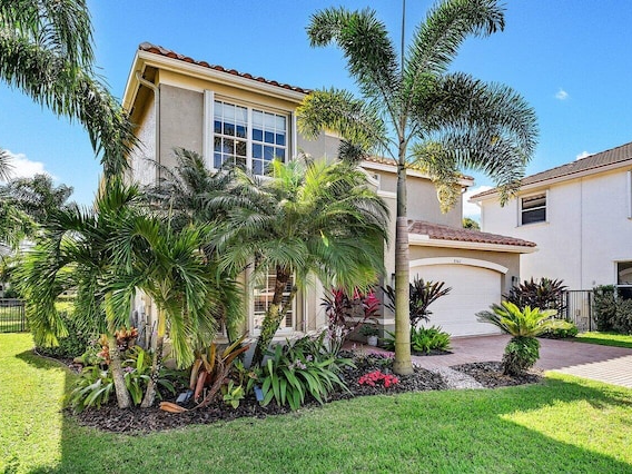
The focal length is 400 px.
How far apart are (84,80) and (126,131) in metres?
1.26

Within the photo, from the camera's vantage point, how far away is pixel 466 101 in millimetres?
9504

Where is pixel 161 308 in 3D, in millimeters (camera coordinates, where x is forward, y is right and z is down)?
(6657, -2520, 1174)

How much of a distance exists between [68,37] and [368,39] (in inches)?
240

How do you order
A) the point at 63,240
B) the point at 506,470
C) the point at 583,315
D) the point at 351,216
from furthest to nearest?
the point at 583,315, the point at 351,216, the point at 63,240, the point at 506,470

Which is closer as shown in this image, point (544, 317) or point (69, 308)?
point (69, 308)

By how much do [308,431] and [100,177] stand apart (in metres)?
7.46

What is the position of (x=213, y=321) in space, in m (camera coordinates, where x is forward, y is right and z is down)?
(6.96, -1.76, 1.44)

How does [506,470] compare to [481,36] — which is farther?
[481,36]

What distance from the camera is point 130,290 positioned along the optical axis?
6.04 m

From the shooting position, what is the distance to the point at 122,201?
685 cm

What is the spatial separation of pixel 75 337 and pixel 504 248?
52.2 ft

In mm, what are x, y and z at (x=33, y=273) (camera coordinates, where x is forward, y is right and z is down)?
(6569, -4529, 580)

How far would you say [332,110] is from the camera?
31.7ft

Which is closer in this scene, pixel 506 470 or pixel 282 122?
pixel 506 470

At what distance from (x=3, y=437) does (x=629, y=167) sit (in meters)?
23.0

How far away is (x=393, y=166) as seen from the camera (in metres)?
18.6

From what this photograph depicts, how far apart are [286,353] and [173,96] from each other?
6892 millimetres

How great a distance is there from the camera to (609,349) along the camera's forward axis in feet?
44.4

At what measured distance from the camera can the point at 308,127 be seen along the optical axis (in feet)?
32.7

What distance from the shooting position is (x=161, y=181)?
8.86 meters

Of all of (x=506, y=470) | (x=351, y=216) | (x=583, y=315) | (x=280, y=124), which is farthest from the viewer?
(x=583, y=315)

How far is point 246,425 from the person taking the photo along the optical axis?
647cm
